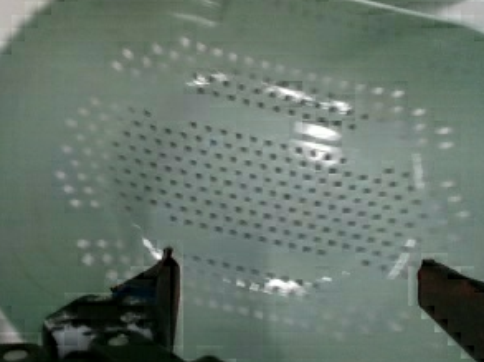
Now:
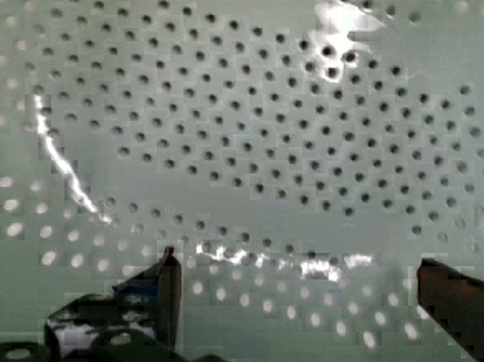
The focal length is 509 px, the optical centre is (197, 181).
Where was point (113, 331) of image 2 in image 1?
on the gripper
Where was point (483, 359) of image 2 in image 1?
on the gripper
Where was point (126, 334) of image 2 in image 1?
on the gripper
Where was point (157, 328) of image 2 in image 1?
on the gripper
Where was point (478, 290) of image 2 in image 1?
on the gripper
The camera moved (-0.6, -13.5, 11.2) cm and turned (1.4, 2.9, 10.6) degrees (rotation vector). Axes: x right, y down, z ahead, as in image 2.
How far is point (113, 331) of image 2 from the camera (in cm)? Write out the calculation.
Match in image 1: it moves with the camera, so can't triangulate
Estimated depth ≈ 10.6 cm
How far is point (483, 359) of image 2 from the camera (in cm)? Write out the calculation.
Match in image 1: it moves with the camera, so can't triangulate
Estimated depth ≈ 13.4 cm
